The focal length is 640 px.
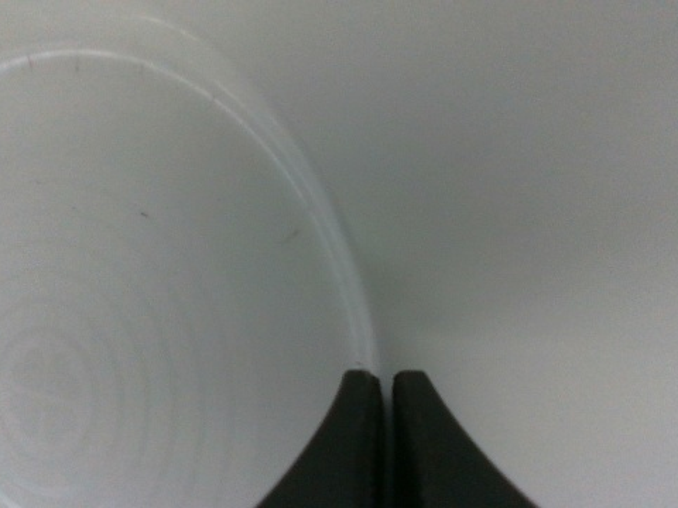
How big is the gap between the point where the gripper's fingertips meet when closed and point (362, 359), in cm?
13.9

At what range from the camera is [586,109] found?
25.1 centimetres

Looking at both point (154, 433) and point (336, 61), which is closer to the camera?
point (154, 433)

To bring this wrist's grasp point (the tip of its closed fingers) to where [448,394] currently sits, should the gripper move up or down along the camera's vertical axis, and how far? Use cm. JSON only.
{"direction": "down", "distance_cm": 2.1}

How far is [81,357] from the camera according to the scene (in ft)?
0.502

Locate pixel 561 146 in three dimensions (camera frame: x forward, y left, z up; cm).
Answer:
(25.1, -8.7, 4.2)

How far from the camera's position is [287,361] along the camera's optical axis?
0.152 metres

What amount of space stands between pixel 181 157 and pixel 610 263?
0.161 metres

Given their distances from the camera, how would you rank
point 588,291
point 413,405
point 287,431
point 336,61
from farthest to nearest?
point 336,61 > point 588,291 > point 287,431 > point 413,405

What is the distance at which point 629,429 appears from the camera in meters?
0.220

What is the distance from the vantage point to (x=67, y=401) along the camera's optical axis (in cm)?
15.4

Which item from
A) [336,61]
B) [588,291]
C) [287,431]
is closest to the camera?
[287,431]

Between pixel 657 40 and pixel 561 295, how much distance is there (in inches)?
4.20

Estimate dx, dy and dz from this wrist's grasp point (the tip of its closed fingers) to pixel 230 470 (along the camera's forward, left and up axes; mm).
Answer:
(31, 33, -18)

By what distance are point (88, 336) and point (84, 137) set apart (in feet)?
0.156

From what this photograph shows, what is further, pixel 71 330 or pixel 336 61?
pixel 336 61

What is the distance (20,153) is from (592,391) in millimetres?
195

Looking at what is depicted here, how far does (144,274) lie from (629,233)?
0.173 m

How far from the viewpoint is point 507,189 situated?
0.832 feet

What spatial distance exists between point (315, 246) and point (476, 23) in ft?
0.388

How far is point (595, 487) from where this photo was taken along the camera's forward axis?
8.66 inches

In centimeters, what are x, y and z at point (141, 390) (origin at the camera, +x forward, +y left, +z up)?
(15.2, 4.7, -3.2)

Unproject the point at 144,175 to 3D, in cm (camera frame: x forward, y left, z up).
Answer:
(15.2, 4.6, 1.9)

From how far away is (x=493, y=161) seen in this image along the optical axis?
0.259 meters

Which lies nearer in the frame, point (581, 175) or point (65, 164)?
point (65, 164)

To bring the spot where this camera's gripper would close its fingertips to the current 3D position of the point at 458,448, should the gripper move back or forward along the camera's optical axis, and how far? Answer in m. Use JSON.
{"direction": "back", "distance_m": 0.031}

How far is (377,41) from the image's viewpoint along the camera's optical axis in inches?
11.41
